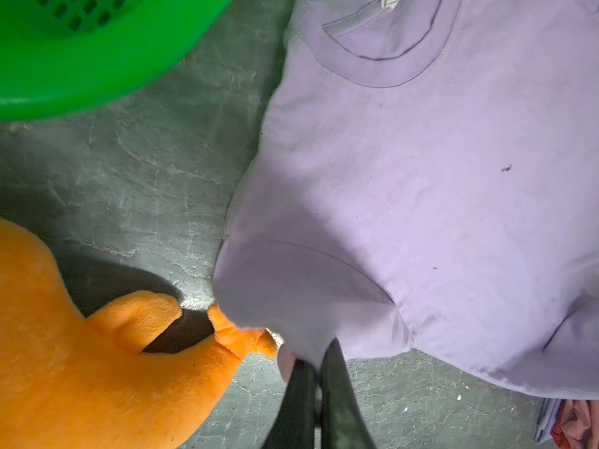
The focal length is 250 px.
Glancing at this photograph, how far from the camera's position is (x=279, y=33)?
0.560 ft

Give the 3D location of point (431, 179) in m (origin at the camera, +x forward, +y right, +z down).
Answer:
(0.219, 0.121, -0.039)

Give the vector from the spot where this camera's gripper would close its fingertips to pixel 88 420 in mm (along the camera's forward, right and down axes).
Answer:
(25, -98, 32)

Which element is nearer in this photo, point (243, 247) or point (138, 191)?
point (138, 191)

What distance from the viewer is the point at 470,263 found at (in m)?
0.263

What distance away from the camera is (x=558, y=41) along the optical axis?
24.8cm

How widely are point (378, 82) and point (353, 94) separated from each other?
2.3 centimetres

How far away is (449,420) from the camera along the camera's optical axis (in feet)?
1.063

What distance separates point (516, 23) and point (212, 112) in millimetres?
293

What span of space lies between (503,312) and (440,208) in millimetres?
195

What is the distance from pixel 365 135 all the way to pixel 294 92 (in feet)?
0.199

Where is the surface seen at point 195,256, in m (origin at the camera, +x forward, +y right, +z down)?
(0.181, -0.071, 0.021)

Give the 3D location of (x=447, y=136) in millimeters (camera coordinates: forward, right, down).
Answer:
(216, 135, -76)

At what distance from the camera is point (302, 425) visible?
60mm

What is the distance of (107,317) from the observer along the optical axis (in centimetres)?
14.9

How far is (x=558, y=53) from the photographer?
0.826 ft

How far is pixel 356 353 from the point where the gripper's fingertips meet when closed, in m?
0.140

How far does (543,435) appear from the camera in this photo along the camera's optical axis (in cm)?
43.0

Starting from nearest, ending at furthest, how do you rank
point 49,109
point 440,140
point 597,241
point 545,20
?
point 49,109
point 440,140
point 545,20
point 597,241

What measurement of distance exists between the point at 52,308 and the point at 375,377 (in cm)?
25.9

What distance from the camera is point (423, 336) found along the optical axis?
267mm

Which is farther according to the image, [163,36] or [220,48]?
[220,48]

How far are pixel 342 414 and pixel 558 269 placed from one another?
46.1 centimetres

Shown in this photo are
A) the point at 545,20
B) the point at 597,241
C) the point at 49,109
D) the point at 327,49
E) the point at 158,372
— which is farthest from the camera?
the point at 597,241

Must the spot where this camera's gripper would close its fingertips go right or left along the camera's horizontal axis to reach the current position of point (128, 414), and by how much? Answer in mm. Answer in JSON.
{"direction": "left", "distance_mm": 90}

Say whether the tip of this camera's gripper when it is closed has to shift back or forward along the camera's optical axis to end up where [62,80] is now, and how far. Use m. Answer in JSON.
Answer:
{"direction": "back", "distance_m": 0.028}

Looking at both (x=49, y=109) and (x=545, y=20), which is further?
(x=545, y=20)
